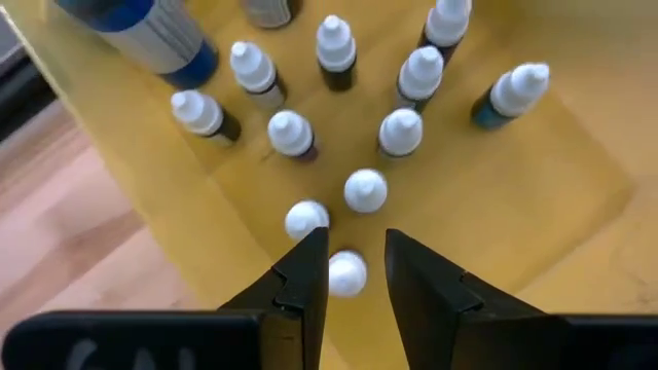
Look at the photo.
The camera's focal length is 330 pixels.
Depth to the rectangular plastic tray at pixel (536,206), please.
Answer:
Roughly 16.2 centimeters.
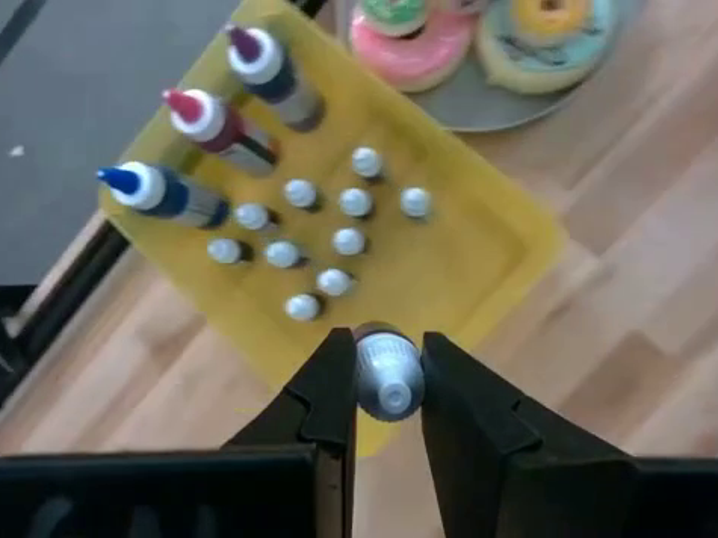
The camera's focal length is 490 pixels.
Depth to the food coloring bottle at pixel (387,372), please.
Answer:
Roughly 9.3 centimeters.
